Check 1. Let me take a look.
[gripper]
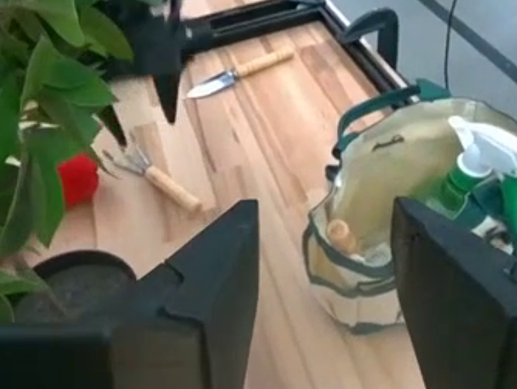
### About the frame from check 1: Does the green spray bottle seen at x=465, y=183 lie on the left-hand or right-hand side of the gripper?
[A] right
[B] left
[A]

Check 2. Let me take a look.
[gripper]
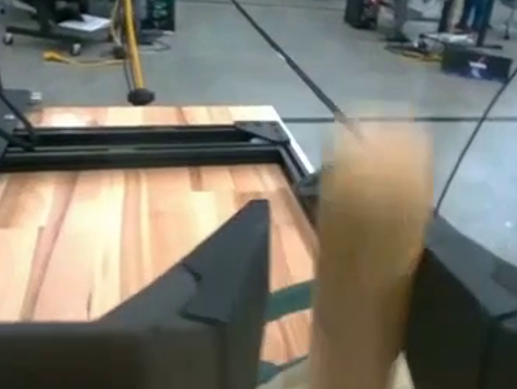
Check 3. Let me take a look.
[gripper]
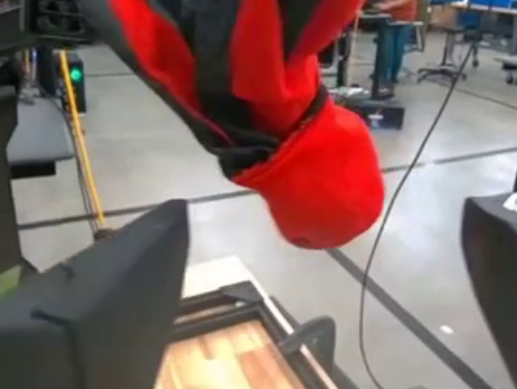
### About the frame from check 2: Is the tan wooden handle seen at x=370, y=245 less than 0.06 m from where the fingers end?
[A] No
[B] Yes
[B]

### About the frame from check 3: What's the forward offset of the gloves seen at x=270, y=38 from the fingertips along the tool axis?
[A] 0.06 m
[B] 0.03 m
[A]

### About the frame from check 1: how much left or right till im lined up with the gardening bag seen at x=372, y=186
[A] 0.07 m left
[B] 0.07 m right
[B]

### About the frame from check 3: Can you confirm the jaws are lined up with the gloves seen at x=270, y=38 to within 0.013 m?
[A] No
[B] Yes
[A]

